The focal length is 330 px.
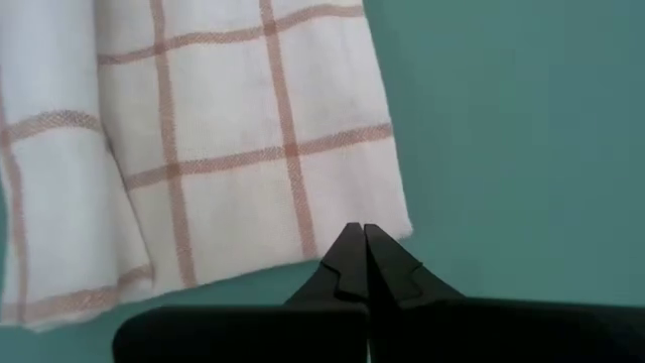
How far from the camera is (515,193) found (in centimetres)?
18.4

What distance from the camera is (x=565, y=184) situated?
190 millimetres

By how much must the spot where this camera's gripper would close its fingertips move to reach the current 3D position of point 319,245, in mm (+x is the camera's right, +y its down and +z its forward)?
(-13, 13, 58)

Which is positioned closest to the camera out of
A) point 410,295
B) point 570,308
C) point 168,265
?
point 570,308

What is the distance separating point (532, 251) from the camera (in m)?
0.185

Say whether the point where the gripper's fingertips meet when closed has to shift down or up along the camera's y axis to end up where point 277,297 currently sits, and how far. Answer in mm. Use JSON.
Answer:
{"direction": "down", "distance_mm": 42}

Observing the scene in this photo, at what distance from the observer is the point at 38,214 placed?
0.465 ft

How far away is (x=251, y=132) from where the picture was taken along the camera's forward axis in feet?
0.577

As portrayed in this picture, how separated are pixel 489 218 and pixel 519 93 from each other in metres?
0.081

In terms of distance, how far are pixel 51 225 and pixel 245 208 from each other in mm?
83

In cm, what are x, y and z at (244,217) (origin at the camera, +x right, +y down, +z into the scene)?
(-4.2, 1.8, 17.1)

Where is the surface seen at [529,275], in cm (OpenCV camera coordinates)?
(11.4, 5.2, 18.2)

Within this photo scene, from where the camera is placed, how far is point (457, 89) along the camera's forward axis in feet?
0.646

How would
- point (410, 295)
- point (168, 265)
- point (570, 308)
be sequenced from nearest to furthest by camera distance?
1. point (570, 308)
2. point (410, 295)
3. point (168, 265)

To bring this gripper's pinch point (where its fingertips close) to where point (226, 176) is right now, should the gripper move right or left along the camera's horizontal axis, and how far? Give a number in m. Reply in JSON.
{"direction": "left", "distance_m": 0.062}

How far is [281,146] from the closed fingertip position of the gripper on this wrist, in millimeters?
83

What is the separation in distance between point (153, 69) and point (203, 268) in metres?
0.113

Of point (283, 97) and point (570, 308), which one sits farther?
point (283, 97)

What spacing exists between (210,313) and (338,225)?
13.3 centimetres

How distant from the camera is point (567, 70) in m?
0.202

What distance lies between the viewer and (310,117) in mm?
177

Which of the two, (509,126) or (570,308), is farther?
(509,126)

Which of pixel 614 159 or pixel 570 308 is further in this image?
pixel 614 159

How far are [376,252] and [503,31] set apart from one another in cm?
19.6

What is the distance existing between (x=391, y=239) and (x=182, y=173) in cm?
12.4

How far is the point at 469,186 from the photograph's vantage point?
18.5cm

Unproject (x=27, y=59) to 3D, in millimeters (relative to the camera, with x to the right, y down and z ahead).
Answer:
(-137, -56, 150)
